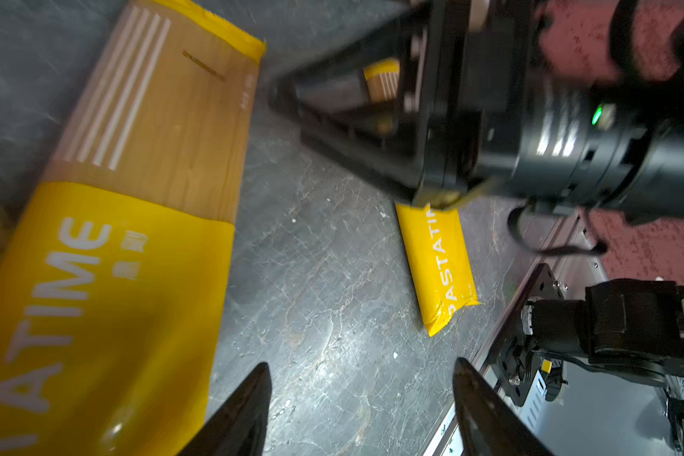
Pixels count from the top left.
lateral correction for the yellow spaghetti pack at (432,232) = 74 millimetres right.
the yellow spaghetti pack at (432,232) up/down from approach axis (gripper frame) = 43 millimetres down.
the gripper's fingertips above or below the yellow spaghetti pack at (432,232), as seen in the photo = Below.
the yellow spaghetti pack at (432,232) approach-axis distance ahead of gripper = 177 millimetres.
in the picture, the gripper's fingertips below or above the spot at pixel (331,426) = Above.
